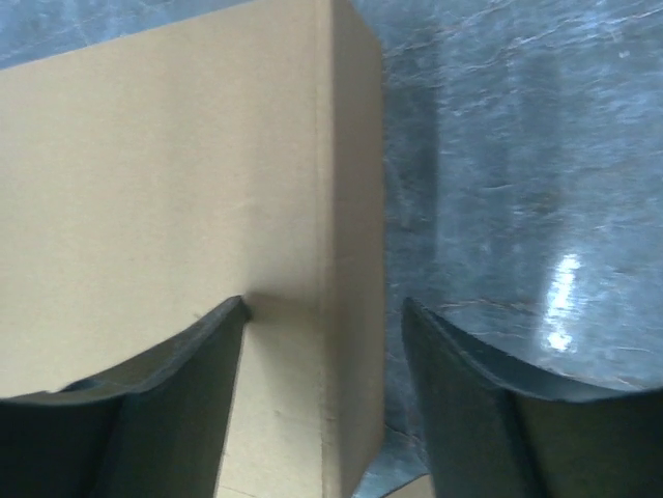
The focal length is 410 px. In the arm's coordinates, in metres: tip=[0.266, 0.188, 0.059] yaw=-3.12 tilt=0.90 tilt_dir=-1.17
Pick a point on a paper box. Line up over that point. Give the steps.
Paper box: pixel (192, 163)
Where the gripper would land: (324, 306)
Offset right in the image ≈ -0.048 m
Offset up in the image ≈ 0.054 m
Image right, in the arm's axes = (cos(yaw), sin(yaw)) = (cos(-3.12), sin(-3.12)) = (-1.000, -0.022)
Image up, in the arm's axes = (-sin(yaw), cos(yaw)) = (0.022, -1.000)
Move = offset right * image right + offset up * image up = -0.048 * (-1.000, -0.022) + 0.054 * (0.022, -1.000) = (0.049, -0.053) m
Target = tip + move = (0.266, 0.188) + (0.049, -0.053) = (0.315, 0.135) m
Length of the move = sqrt(0.049^2 + (-0.053)^2) = 0.072 m
Lined up to begin with (within 0.02 m)? 0.072 >= 0.02, so no
